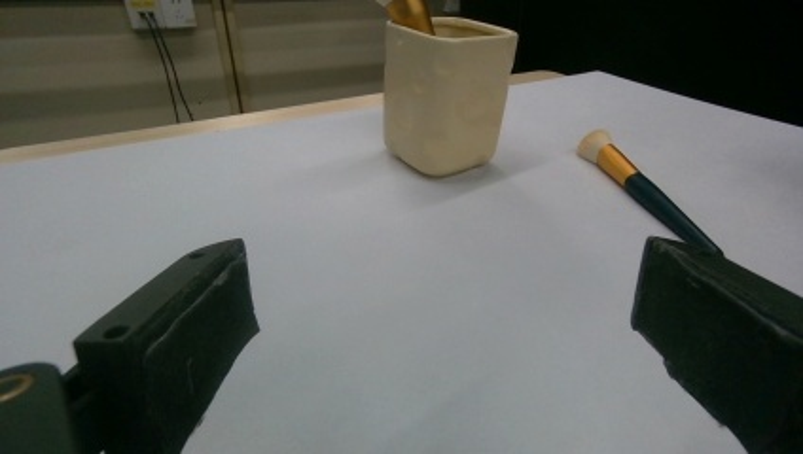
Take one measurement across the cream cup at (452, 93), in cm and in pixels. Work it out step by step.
True size ≈ 9.6 cm
Opposite edges: (386, 81), (505, 103)
Apparent size = √((505 - 386)² + (103 - 81)²) = 121 px
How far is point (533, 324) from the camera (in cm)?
21.8
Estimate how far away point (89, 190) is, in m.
0.301
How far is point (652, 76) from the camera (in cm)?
96.6
